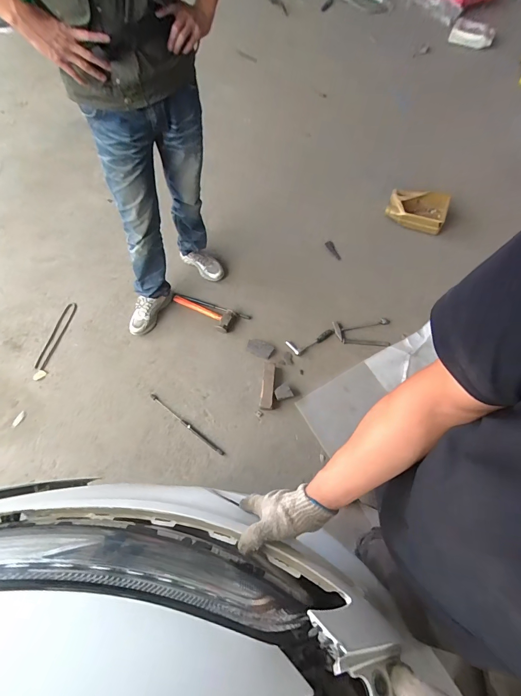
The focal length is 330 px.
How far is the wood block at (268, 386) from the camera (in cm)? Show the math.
Edges: (271, 361), (265, 410)
Real size ≈ 20.4 cm
Size in the image = sqrt((271 - 265)^2 + (410 - 361)^2) = 49 px
Distance from the camera = focal length * real size / size in the image = 330 * 20.4 / 49 = 137.4 cm
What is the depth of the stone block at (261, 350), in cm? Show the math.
Edges: (247, 344), (274, 353)
Real size ≈ 12.8 cm
Size in the image = sqrt((274 - 247)^2 + (353 - 344)^2) = 28 px
Distance from the camera = focal length * real size / size in the image = 330 * 12.8 / 28 = 150.9 cm
